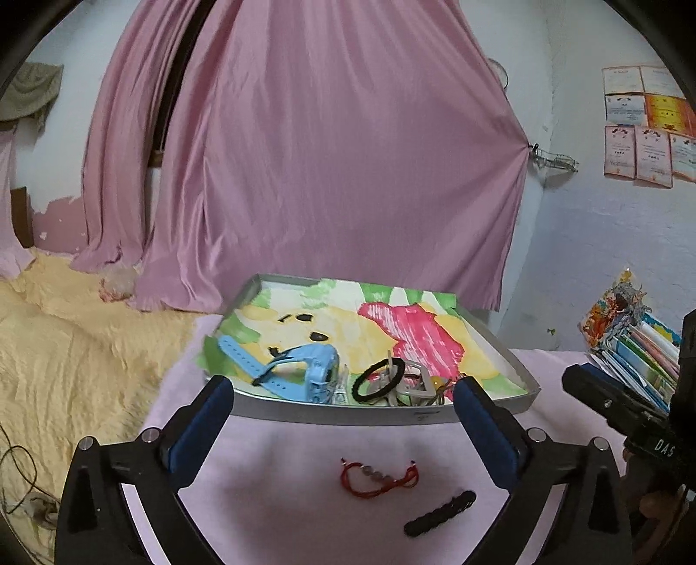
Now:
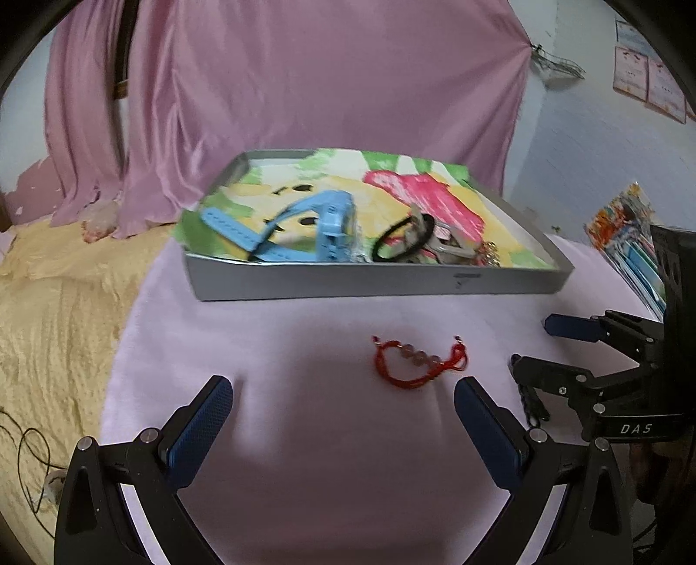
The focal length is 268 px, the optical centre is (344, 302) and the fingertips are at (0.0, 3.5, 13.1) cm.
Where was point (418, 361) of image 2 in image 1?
[375, 478]
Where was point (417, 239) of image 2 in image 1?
[389, 382]
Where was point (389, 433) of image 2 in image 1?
[344, 527]
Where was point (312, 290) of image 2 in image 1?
[299, 418]
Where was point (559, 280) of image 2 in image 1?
[524, 403]
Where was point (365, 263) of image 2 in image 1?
[341, 404]
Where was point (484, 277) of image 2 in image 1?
[443, 412]
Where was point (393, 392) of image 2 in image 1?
[352, 500]
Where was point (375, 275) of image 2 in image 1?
[348, 414]
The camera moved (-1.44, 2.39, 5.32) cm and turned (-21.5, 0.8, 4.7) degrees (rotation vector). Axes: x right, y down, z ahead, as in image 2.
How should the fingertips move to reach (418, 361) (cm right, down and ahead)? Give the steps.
Match in image 1: (375, 478)
Lens distortion: too large to triangulate
Depth by eye ≈ 14.5 cm
Right of the camera ≈ 4.2 cm
Down from the camera ≈ 3.3 cm
From the fingertips = (right, down, depth) - fingertips = (4.2, 3.3, 14.5) - (0.0, 3.5, 13.1) = (4.2, -0.2, 1.4) cm
Is that point where the fingertips would close? maybe
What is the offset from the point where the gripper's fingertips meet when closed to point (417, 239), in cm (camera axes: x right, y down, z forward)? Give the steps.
Match in image 1: (389, 382)
Lens distortion: too large to triangulate
Depth by eye ≈ 17.7 cm
Right of the camera ≈ 5.1 cm
Down from the camera ≈ -4.4 cm
From the fingertips = (right, down, depth) - fingertips = (5.1, -4.4, 17.7) - (0.0, 3.5, 13.1) = (5.1, -7.9, 4.6) cm
Is that point where the fingertips would close? no
